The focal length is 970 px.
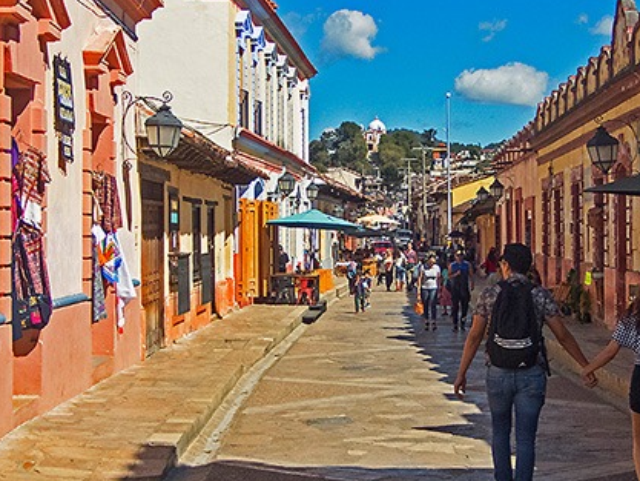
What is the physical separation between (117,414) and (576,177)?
1434 centimetres

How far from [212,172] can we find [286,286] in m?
6.56

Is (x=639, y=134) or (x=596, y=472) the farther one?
(x=639, y=134)

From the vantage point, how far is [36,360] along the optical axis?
9.01 m

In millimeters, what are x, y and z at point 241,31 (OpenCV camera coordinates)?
(-1825, -4878, 22704)

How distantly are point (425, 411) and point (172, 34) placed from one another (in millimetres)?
14424

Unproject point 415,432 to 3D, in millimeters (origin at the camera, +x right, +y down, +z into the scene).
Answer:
(885, 1778, 9050)

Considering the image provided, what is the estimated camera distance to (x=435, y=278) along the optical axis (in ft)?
65.6

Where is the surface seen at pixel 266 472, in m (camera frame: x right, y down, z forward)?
(-0.41, 1.79, 7.59)

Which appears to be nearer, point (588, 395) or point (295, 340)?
point (588, 395)

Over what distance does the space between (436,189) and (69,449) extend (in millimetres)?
55895

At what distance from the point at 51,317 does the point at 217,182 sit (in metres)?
11.7

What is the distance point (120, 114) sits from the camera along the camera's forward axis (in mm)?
12530

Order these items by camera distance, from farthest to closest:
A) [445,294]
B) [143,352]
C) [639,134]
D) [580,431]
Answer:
[445,294] → [639,134] → [143,352] → [580,431]

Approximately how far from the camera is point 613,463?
24.8 ft

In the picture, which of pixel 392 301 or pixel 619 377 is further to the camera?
pixel 392 301

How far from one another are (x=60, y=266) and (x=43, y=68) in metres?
2.00

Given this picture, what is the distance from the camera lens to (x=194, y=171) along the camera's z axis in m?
17.7

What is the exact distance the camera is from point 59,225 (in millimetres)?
9885

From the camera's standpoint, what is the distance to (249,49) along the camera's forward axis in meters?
24.0

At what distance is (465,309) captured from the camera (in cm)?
2025

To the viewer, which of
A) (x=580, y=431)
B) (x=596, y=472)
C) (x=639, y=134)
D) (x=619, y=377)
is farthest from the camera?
(x=639, y=134)

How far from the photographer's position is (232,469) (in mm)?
7721
